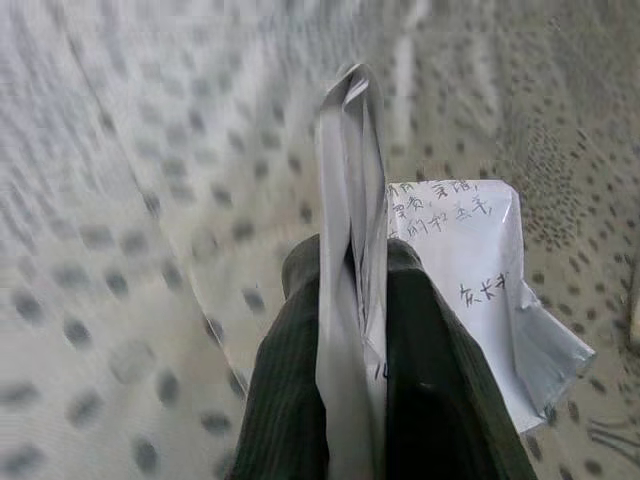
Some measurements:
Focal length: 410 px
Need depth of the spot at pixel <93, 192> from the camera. Approx. 13.0 centimetres
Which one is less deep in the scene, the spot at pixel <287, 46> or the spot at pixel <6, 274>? The spot at pixel <6, 274>
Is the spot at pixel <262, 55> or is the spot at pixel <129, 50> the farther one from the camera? The spot at pixel <262, 55>
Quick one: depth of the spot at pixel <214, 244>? Approx. 13.8 centimetres
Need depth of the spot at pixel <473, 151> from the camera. Approx. 22.3 centimetres
